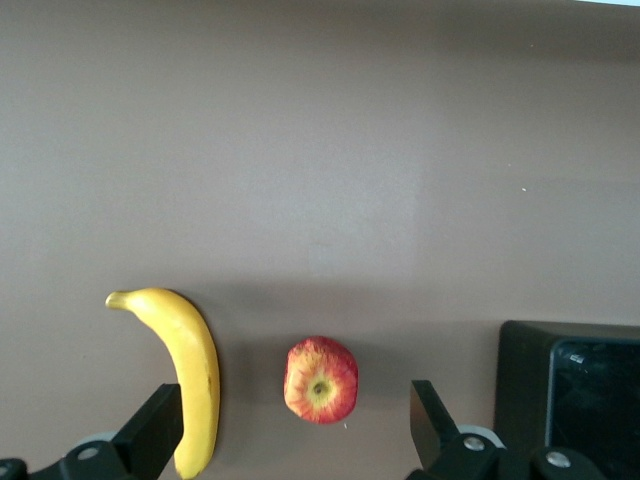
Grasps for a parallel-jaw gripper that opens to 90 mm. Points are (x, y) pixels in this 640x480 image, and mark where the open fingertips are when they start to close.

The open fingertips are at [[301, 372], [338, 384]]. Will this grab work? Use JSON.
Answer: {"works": false, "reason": "too_narrow"}

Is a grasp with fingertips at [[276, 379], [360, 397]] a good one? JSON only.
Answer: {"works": true}

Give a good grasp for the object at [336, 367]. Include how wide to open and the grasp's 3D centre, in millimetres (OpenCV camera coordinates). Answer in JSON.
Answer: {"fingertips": [[274, 378], [366, 374]], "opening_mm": 85, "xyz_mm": [-2, 122, 356]}

